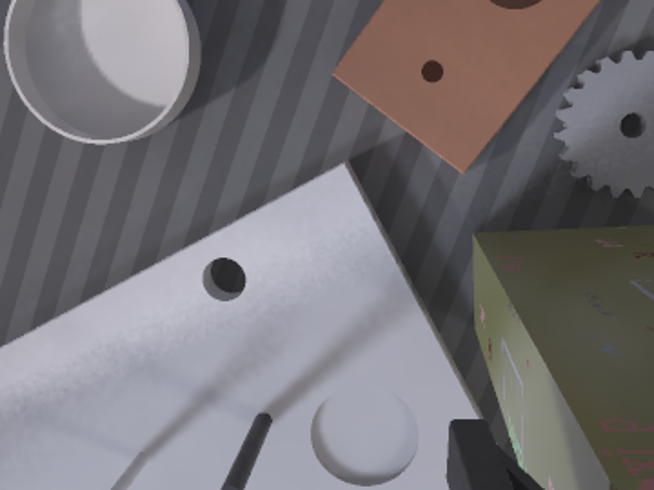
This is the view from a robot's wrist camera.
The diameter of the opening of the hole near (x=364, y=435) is 3 cm.
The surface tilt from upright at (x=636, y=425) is 0°.
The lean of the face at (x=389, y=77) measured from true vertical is 90°.
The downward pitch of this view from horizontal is 80°.
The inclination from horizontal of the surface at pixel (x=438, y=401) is 0°.
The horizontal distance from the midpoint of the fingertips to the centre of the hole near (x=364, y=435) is 6 cm.
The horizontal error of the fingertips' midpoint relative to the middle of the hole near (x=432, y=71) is 7 cm.
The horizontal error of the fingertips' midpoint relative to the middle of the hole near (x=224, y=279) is 2 cm.
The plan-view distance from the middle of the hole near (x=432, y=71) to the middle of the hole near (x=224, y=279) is 9 cm.
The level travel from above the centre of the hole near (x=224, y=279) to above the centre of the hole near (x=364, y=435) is 6 cm.
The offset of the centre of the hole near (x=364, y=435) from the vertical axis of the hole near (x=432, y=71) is 11 cm.
